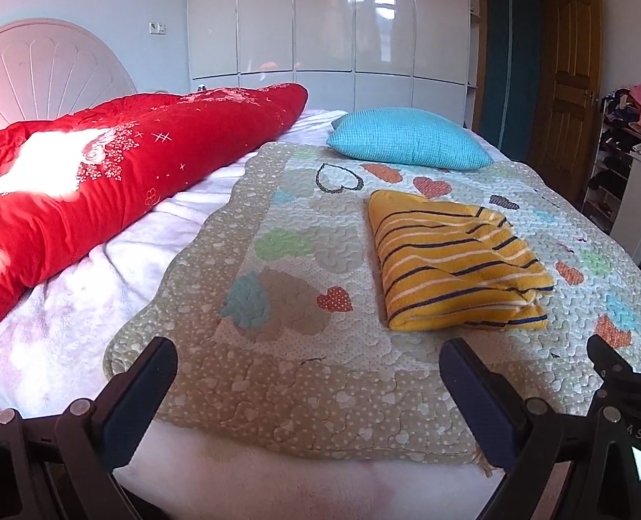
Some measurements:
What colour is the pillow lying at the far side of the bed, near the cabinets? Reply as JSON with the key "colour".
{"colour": "turquoise blue"}

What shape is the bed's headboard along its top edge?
The top of the headboard is a rounded arch.

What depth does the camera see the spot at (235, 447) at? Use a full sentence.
From where the picture was taken, the spot at (235, 447) is about 208 mm away.

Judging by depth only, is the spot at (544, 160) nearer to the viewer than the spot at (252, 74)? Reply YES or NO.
NO.

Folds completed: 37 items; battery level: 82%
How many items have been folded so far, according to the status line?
The status line says 37 items have been folded.

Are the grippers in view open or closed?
They are open.

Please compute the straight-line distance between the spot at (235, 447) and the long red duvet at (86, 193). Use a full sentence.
The real-world distance between the spot at (235, 447) and the long red duvet at (86, 193) is approximately 435 mm.

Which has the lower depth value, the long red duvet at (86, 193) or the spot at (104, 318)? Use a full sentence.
Of the long red duvet at (86, 193) and the spot at (104, 318), the lower depth value goes to the spot at (104, 318).

